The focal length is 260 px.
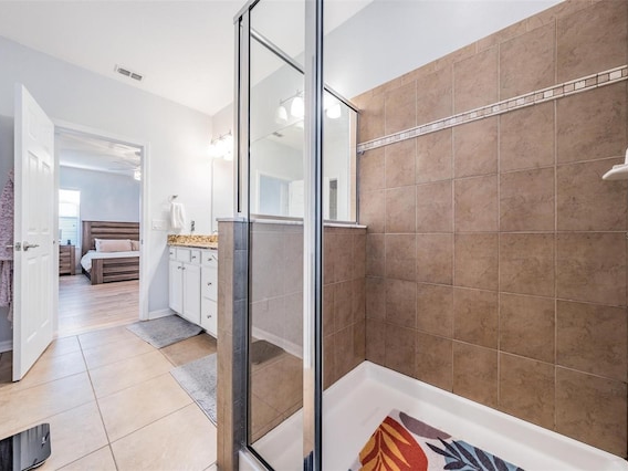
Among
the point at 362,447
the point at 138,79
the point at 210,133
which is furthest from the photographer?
the point at 210,133

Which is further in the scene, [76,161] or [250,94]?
[76,161]

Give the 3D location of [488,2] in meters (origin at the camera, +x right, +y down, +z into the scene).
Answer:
(0.91, -1.22, 1.38)

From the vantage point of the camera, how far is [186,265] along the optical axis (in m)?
2.70

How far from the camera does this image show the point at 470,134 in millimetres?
1398

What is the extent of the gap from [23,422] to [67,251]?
584 cm

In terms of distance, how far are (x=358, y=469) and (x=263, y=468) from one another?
44 centimetres

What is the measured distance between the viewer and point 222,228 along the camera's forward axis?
1.06 metres

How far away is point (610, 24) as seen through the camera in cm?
107

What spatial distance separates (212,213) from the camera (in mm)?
3508

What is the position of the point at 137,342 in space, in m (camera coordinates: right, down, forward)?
(-1.54, 0.93, 2.28)

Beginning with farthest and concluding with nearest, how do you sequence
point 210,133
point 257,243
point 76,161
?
1. point 76,161
2. point 210,133
3. point 257,243

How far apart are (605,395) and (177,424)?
1926 millimetres

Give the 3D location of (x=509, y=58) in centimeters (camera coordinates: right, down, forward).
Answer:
(96, -87, 130)

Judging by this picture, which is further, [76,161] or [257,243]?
[76,161]

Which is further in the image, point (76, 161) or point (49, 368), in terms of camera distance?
point (76, 161)

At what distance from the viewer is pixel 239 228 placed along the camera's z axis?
1.03 metres

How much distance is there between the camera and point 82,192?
596cm

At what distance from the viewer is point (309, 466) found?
800mm

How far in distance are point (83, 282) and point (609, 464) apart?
673cm

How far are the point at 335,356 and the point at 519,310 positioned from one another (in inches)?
38.6

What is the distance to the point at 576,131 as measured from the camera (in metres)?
1.14

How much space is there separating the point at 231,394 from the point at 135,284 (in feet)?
16.1
